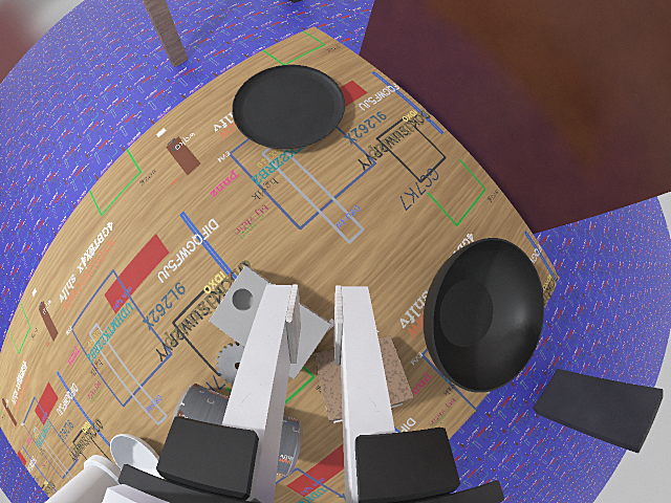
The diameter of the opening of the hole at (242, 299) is 21 mm.
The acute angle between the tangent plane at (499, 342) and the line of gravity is 52 deg.
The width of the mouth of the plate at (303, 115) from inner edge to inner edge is 141 mm.
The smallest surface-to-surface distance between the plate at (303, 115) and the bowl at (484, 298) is 194 mm.
